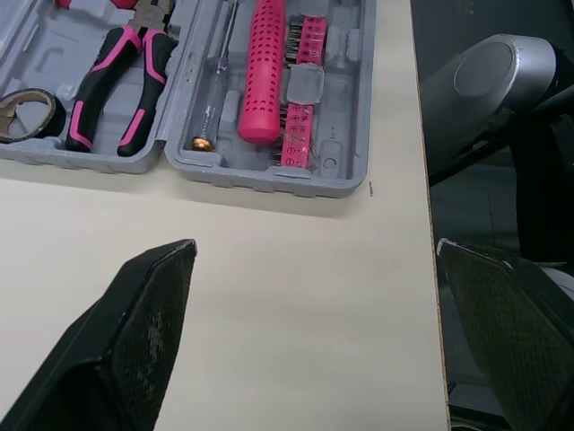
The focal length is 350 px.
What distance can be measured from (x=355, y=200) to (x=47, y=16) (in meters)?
0.261

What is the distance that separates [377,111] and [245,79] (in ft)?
0.307

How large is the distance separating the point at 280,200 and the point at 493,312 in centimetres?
15.1

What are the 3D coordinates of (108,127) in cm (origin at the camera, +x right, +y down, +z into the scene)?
(-11.6, -5.6, 22.4)

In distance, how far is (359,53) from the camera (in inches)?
9.52

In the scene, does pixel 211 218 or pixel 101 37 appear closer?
pixel 211 218

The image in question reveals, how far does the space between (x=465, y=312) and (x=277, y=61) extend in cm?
19.3

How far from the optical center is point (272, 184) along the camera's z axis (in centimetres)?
20.5

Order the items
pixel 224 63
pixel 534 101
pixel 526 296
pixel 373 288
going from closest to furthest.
pixel 526 296 → pixel 373 288 → pixel 224 63 → pixel 534 101

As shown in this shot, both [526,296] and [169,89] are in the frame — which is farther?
[169,89]

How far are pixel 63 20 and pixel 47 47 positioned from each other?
2.6 centimetres

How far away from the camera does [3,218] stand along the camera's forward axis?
0.694 ft

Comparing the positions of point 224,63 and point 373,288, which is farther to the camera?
point 224,63

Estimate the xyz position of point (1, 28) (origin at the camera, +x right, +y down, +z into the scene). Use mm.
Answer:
(-198, -129, 240)

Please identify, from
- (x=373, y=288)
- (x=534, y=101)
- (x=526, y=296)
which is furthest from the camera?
(x=534, y=101)

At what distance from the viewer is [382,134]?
0.237m

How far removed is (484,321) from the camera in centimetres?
8.0

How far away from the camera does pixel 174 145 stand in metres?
0.205

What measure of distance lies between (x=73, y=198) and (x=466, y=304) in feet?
0.727

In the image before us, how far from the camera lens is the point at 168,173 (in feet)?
0.724

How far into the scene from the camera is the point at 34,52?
245 mm

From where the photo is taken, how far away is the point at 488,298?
78mm

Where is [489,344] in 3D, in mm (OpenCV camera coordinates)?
(45, 29, 79)
